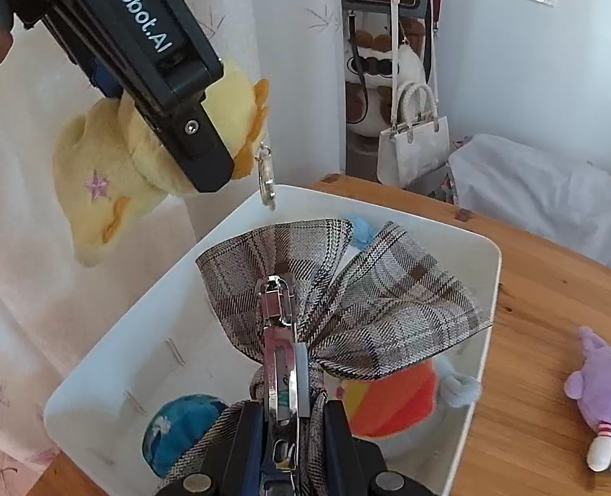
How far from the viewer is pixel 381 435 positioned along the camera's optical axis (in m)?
0.174

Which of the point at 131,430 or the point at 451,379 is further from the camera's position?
the point at 131,430

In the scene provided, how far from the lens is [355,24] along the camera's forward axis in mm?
719

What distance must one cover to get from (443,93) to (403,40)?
0.345m

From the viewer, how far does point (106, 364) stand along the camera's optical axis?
222 mm

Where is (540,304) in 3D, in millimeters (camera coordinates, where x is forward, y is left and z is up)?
(346, -266, -52)

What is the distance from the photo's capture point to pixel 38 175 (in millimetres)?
263

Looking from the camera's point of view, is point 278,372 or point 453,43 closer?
point 278,372

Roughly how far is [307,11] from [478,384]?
520mm

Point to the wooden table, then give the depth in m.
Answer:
(554,492), 0.185 m

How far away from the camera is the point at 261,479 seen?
0.088 m

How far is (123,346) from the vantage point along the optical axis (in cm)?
23.6

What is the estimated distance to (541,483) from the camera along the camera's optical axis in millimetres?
194

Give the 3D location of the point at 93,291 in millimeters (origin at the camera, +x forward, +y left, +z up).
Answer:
(346, 231, -39)

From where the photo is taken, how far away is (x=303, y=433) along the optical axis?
9.9 centimetres

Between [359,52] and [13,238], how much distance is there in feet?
2.482

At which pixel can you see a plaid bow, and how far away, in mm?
(347, 291), 135 mm

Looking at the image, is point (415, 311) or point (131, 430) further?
point (131, 430)

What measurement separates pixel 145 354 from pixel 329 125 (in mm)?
453
